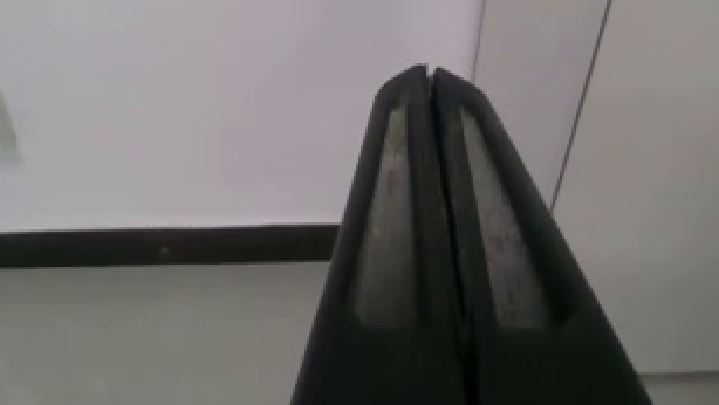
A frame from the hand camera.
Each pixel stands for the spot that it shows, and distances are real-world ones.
Let me check the distance from the spot at (33, 78) to the spot at (673, 24). -> Approximately 70.3 cm.
is the spot at (10, 235) further away than 71 cm from cam
Answer yes or no. -> Yes.
camera to the spot at (69, 78) distance pls -> Approximately 88.8 cm.
With the spot at (663, 76) as zero, what's the depth of the spot at (233, 251)? -> Approximately 54.8 cm.
